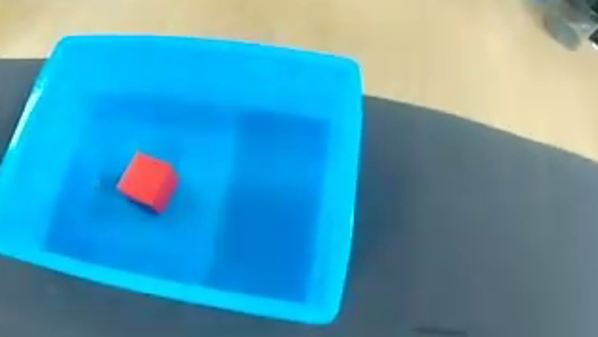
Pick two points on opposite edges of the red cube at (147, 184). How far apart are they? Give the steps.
True size ≈ 3.4 cm
Edges: (138, 203), (160, 159)
Apparent size = sqrt((160 - 138)^2 + (203 - 159)^2) = 49 px
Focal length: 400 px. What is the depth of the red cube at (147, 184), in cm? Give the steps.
Distance = focal length * true size / apparent size = 400 * 3.4 / 49 = 27.8 cm
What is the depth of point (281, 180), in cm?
29.5
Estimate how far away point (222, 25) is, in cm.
123.1
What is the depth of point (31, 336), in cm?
26.7
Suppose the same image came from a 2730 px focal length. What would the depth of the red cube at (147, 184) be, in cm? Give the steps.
Distance = focal length * true size / apparent size = 2730 * 3.4 / 49 = 189.4 cm
